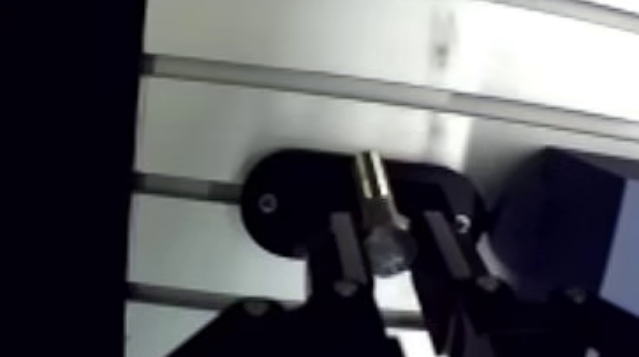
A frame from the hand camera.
(1) Checking: how far is the black holder at [291, 192] from my camera right now? Give it in cm.
Solution: about 27.2 cm
(2) Let me know the depth of the bolt at [374, 192]. Give it in cm.
Solution: about 18.6 cm
(3) Of the spot at [315, 81] and the blue block at [597, 236], which has the smaller depth?
Solution: the blue block at [597, 236]
(4) Please tell me the depth of the spot at [286, 21] as seen from the camera. Give it in cm.
Solution: about 26.9 cm
(5) I'd like the distance from the camera to the spot at [580, 183]. Give it in cm.
Solution: about 25.6 cm
(6) I want to know how far the spot at [594, 259] is from the camera. Give it in cm.
Solution: about 23.8 cm
(7) Camera-to-spot at [235, 32] range? Give it in cm.
Solution: about 26.7 cm
